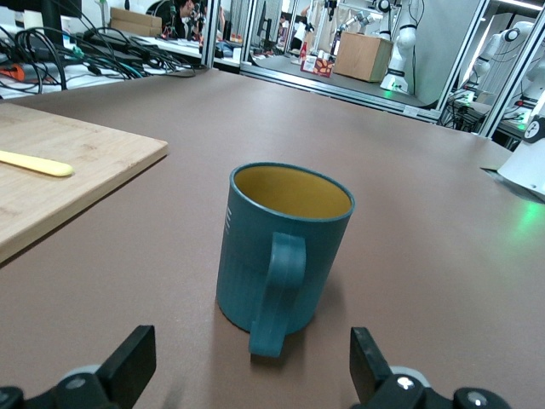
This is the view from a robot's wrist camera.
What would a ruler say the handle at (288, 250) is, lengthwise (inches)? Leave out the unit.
2.7

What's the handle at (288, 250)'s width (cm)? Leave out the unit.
1.6

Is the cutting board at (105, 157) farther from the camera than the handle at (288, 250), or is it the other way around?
cutting board

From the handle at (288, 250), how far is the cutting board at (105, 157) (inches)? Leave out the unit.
11.9

